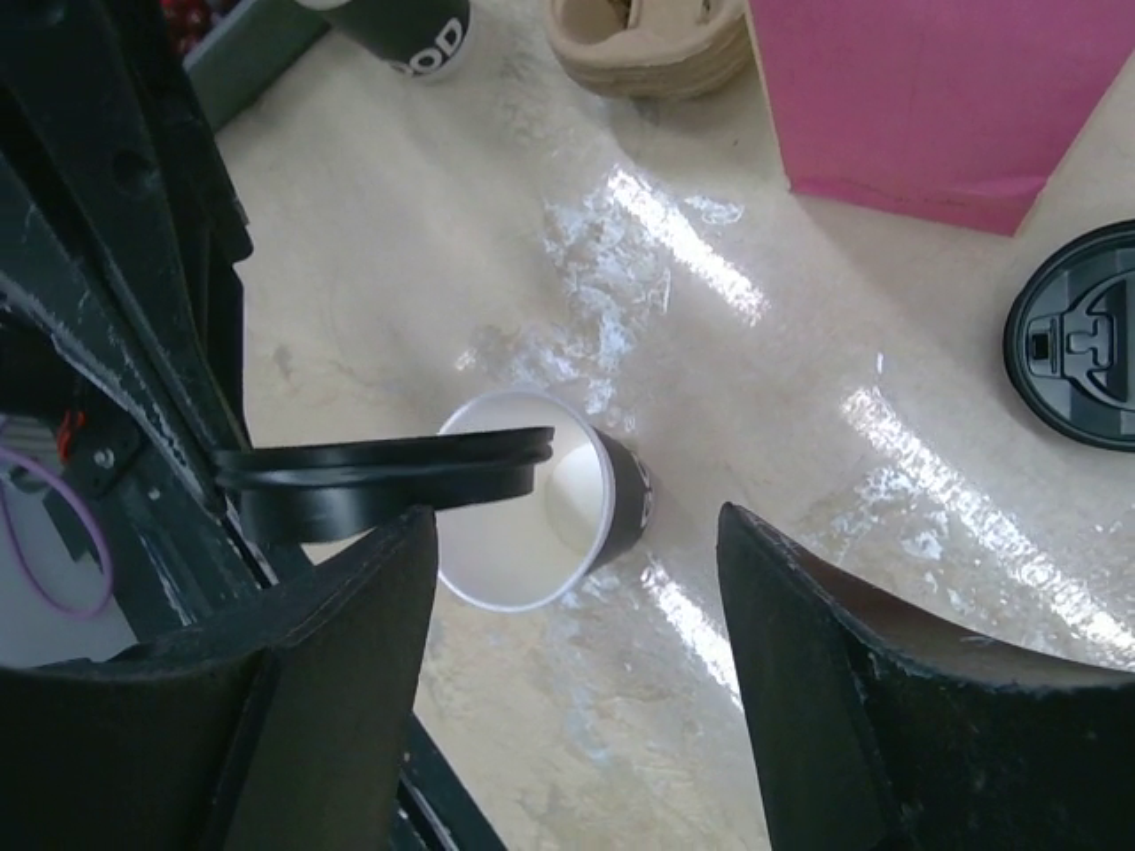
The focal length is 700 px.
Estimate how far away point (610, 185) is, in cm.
39.7
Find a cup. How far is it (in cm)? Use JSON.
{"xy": [515, 554], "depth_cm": 34.9}
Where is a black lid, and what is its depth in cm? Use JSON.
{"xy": [1070, 346], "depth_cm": 28.8}
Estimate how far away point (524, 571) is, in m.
0.33
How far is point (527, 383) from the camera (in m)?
0.41
